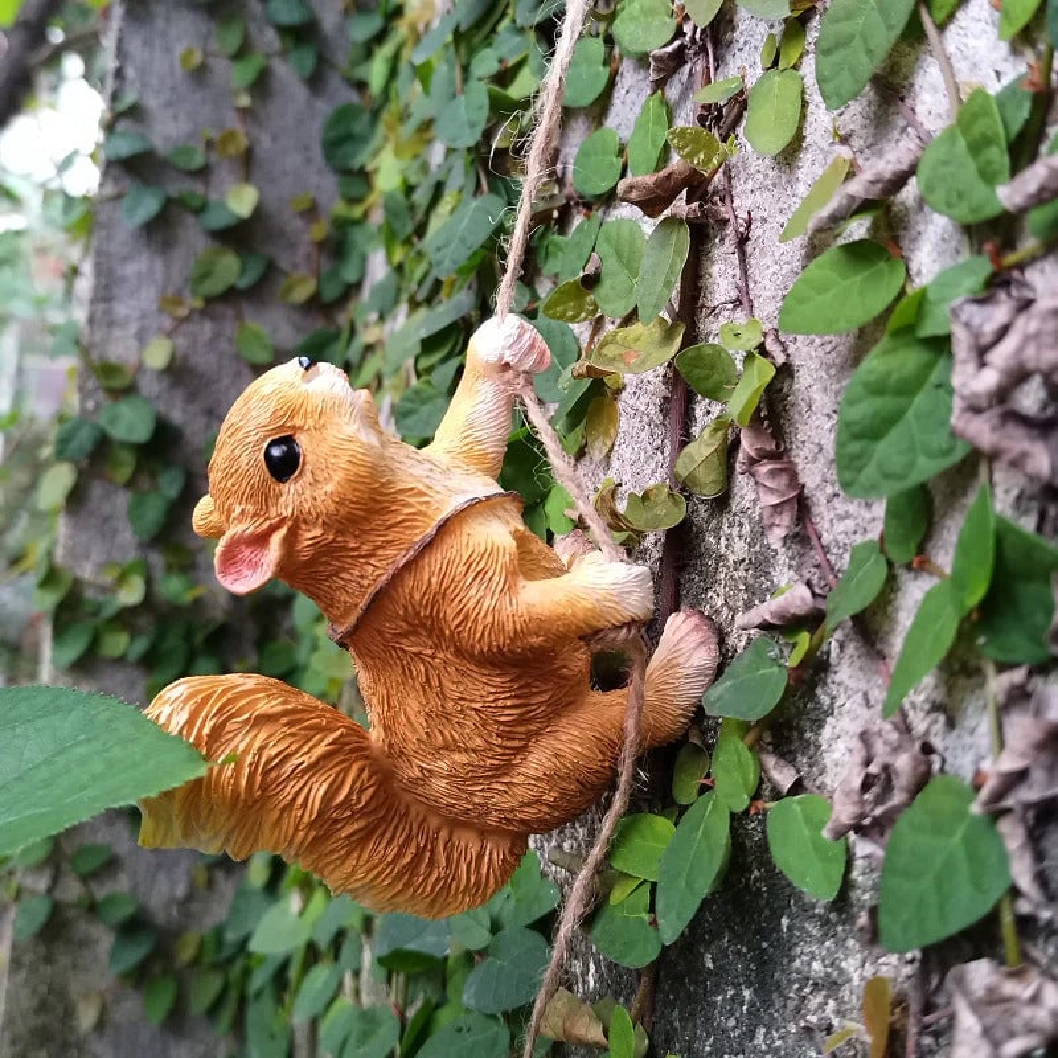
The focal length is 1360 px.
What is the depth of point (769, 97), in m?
0.281
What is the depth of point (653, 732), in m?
0.287
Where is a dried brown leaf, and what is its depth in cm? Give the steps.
Location: (770, 479)
Edge pixels: (754, 414), (786, 537)
Apparent size = sqrt((786 - 754)**2 + (537 - 414)**2) = 127 px
True size ~ 2.5 cm
Distance = focal length * true size / apparent size = 1360 * 2.5 / 127 = 26.8 cm
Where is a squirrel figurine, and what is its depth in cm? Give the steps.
Location: (410, 644)
Edge pixels: (363, 390), (426, 914)
Apparent size = sqrt((426 - 363)**2 + (914 - 390)**2) = 528 px
True size ~ 10.6 cm
Distance = focal length * true size / apparent size = 1360 * 10.6 / 528 = 27.3 cm
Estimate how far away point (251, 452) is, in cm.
26.2
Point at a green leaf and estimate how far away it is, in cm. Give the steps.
Location: (939, 868)
Edge pixels: (910, 950), (968, 787)
Apparent size = sqrt((968 - 910)**2 + (950 - 787)**2) = 173 px
True size ~ 2.7 cm
Distance = focal length * true size / apparent size = 1360 * 2.7 / 173 = 21.2 cm
